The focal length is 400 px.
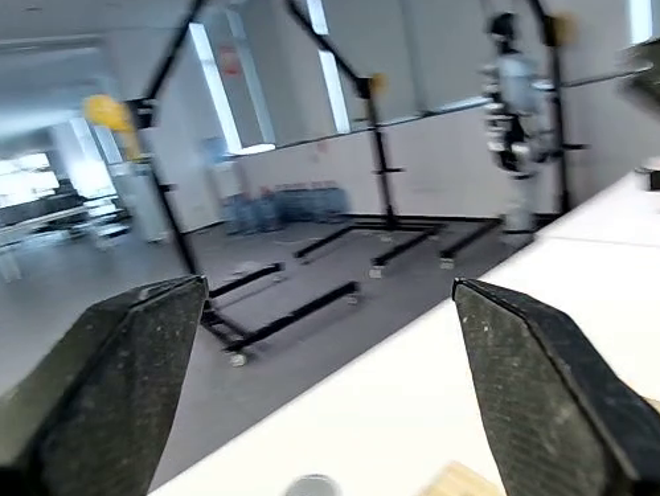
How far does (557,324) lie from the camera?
6.6 cm

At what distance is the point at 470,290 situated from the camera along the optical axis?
0.293 ft

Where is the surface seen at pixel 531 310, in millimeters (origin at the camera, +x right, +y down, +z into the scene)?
(36, 11, 70)

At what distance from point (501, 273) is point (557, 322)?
699mm

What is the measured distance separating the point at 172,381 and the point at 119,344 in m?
0.020

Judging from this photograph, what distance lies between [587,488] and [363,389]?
46.9 centimetres

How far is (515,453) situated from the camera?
69 mm

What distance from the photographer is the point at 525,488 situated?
66 millimetres

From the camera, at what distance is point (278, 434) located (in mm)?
458

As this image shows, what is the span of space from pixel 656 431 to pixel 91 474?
7.6cm

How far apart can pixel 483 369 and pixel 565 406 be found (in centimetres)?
2.7

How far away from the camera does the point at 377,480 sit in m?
0.371

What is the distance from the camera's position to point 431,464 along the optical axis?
1.223 feet

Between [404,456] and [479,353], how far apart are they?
1.171ft

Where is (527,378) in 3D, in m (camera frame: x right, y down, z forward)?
(0.033, 0.022, 0.066)

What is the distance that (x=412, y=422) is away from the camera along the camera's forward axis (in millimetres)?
428

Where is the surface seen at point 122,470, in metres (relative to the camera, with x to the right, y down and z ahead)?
(-0.033, 0.035, 0.063)

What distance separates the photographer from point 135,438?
67 mm
